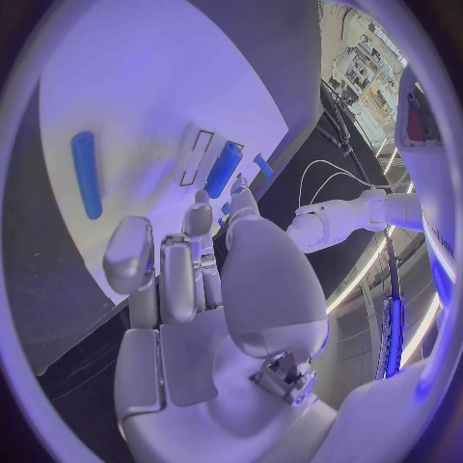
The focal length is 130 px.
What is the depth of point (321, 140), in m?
0.542
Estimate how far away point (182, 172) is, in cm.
12.8
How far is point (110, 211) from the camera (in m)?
0.094
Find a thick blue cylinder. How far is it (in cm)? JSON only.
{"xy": [231, 156], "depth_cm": 14.0}
